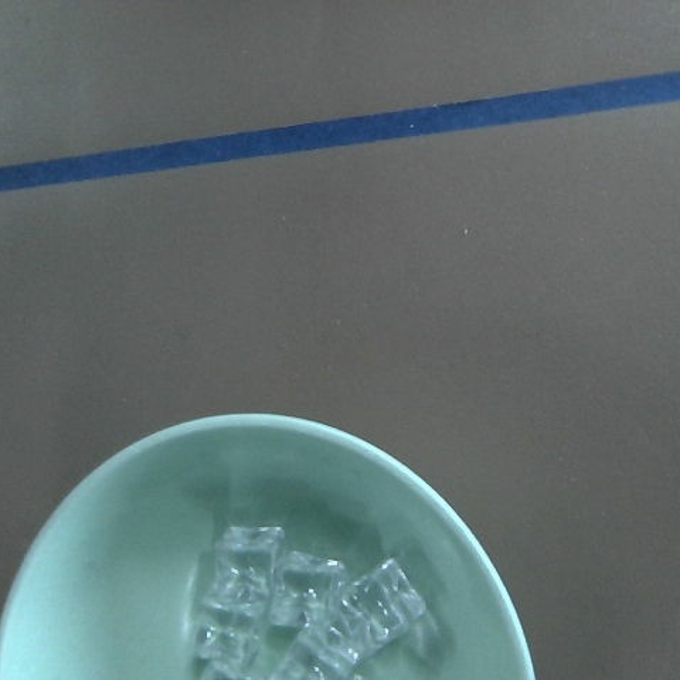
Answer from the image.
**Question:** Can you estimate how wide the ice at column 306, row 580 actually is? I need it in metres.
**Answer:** 0.019 m

